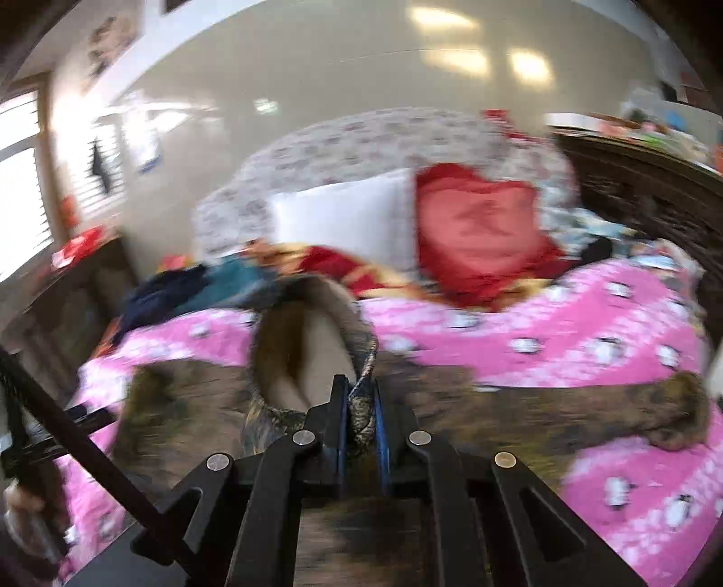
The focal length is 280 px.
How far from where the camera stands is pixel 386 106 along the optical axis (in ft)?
2.736

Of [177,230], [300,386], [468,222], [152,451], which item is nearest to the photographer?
[300,386]

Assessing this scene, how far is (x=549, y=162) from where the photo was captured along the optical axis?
60.5cm

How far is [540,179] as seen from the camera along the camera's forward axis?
60.4cm

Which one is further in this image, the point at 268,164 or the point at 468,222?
the point at 268,164

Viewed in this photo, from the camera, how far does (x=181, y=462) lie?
217 millimetres

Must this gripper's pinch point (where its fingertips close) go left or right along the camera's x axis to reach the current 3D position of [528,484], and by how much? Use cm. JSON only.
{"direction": "right", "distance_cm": 4.5}

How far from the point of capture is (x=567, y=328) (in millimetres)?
315

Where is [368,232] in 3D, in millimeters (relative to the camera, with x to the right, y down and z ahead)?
(27, -189, 656)

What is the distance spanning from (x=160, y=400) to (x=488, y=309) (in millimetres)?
607

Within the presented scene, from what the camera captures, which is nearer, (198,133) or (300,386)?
(300,386)

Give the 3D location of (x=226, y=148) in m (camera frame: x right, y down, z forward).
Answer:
(-0.580, -0.723, 0.982)

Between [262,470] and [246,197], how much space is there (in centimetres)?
92.9

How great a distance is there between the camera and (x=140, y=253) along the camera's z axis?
4.483ft

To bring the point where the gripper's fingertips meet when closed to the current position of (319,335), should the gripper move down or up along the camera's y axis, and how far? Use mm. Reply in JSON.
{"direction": "up", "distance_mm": 23}

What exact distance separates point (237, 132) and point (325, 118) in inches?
15.79

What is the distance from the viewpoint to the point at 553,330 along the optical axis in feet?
1.089

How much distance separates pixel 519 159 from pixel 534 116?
44.5cm

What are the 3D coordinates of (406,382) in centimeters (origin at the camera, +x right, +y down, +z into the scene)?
(4.9, 7.2, 26.9)

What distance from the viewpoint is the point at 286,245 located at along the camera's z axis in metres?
0.651

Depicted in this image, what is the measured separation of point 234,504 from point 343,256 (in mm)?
556

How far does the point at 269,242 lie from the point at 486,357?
651 millimetres

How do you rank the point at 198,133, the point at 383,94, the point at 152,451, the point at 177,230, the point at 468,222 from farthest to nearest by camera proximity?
the point at 177,230, the point at 198,133, the point at 383,94, the point at 468,222, the point at 152,451

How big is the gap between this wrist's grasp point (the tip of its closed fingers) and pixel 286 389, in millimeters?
45

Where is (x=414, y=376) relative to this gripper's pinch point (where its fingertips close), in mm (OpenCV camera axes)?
(58, 31, 148)

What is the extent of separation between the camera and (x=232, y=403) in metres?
0.260

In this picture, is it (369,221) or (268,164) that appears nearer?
(369,221)
